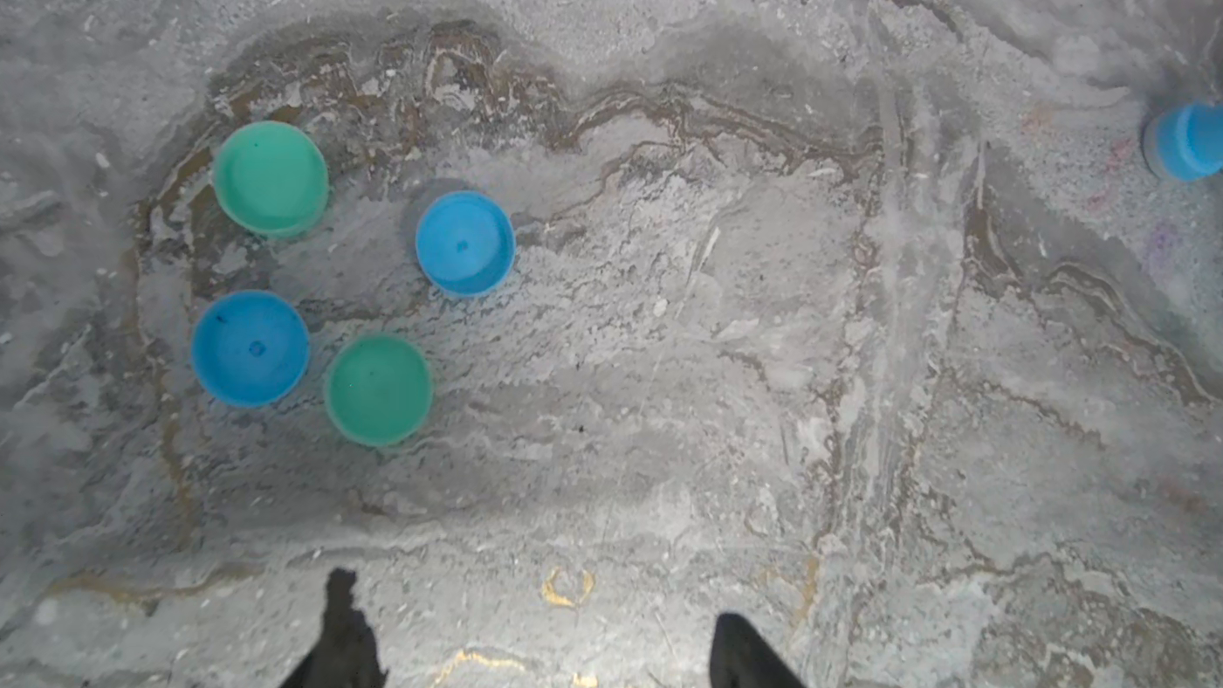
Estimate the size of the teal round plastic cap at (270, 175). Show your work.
Actual size ≈ 2.8 cm
Edges: (270, 121), (270, 237)
Apparent size = 237 − 121 = 116 px
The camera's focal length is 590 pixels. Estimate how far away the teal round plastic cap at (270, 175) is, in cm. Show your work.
Depth = focal length × actual size ÷ apparent size = 590 × 2.8 ÷ 116 = 14.2 cm
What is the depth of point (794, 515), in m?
0.179
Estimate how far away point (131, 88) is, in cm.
14.8
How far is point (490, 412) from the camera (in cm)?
16.1
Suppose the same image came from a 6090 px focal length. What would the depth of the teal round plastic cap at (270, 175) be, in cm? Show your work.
Depth = focal length × actual size ÷ apparent size = 6090 × 2.8 ÷ 116 = 147.0 cm
